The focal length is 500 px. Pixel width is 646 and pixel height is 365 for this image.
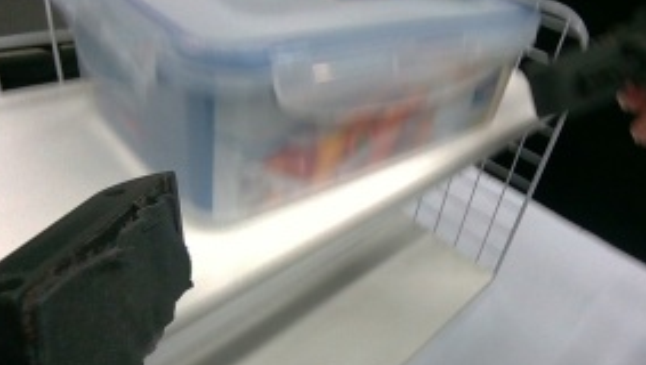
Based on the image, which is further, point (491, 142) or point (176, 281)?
point (491, 142)

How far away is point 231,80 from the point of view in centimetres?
15.6

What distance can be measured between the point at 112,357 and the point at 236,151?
0.347 feet

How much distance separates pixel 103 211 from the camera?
0.258 feet

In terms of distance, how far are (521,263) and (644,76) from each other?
0.320m

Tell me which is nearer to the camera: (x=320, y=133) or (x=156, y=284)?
(x=156, y=284)

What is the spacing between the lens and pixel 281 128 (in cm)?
18.0

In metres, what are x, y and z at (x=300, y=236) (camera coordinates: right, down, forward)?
(-0.008, 0.020, 0.187)

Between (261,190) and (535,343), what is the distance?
32.5cm

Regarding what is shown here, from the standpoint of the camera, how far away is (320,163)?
0.665ft

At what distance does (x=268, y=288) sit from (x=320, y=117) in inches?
9.59

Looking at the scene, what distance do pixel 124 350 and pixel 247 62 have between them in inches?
3.98

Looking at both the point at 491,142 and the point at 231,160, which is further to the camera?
the point at 491,142

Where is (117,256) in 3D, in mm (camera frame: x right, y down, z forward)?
(-29, 10, 74)

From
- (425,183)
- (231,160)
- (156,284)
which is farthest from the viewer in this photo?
(425,183)

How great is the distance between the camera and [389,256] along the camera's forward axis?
0.448 meters

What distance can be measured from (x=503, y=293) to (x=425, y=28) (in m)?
0.321

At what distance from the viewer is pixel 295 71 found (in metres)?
0.165

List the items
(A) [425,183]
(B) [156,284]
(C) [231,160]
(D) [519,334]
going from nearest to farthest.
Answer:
(B) [156,284] < (C) [231,160] < (A) [425,183] < (D) [519,334]

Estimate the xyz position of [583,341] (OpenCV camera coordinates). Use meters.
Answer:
(0.228, 0.139, 0.411)

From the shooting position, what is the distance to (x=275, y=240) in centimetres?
18.3

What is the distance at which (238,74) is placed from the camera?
156 millimetres

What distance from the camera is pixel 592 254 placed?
510mm
